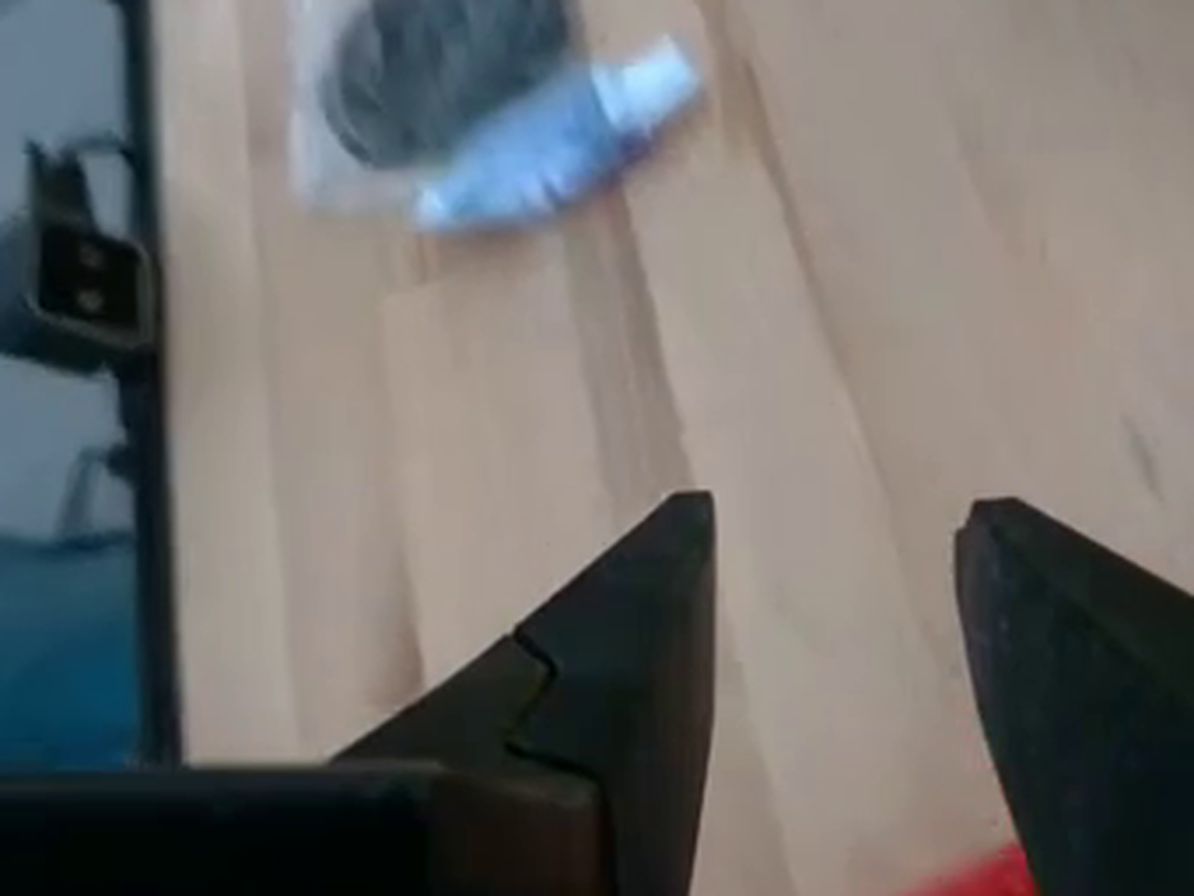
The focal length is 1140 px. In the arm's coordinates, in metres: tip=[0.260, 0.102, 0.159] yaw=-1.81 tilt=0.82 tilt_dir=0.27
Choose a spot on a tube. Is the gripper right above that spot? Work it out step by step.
Tube: pixel (561, 127)
Going straight down, the gripper lands at: (1115, 644)
Gap right in the image ≈ -0.133 m
Gap up in the image ≈ 0.144 m
Image right, in the arm's axes = (cos(yaw), sin(yaw)) = (cos(-1.81), sin(-1.81)) = (-0.237, -0.972)
Image up, in the arm's axes = (-sin(yaw), cos(yaw)) = (0.972, -0.237)
Move = gap right × image right + gap up × image up = -0.133 × (-0.237, -0.972) + 0.144 × (0.972, -0.237) = (0.171, 0.095) m
Target = tip + move = (0.260, 0.102) + (0.171, 0.095) = (0.431, 0.197) m
Length of the move = √(0.171² + 0.095²) = 0.196 m
Lined up (within 0.02 m)? 0.196 ≥ 0.02, so no
